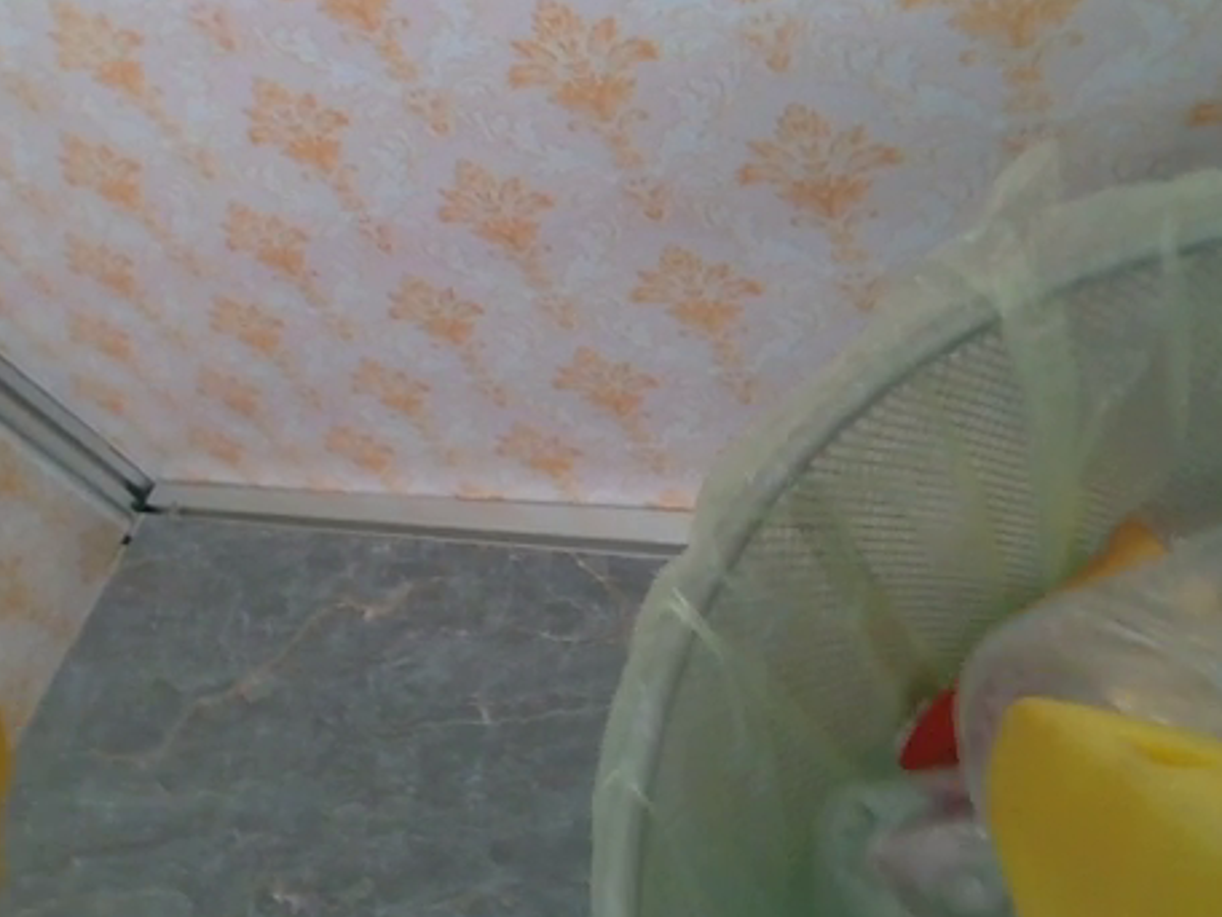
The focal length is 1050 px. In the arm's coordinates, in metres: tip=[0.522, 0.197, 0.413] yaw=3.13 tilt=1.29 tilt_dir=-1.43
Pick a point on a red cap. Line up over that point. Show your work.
Red cap: pixel (931, 733)
Going straight down, the gripper lands: below the image
Gap right in the image ~ 0.020 m
Gap up in the image ~ 0.085 m
Image right, in the arm's axes = (cos(yaw), sin(yaw)) = (cos(3.13), sin(3.13)) = (-1.000, 0.012)
Image up, in the arm's axes = (-sin(yaw), cos(yaw)) = (-0.012, -1.000)
Move = gap right * image right + gap up * image up = 0.020 * (-1.000, 0.012) + 0.085 * (-0.012, -1.000) = (-0.021, -0.085) m
New position = tip + move = (0.522, 0.197) + (-0.021, -0.085) = (0.501, 0.112) m
Length of the move = sqrt((-0.021)**2 + (-0.085)**2) = 0.088 m
Already lined up (within 0.02 m)? 0.088 >= 0.02, so no
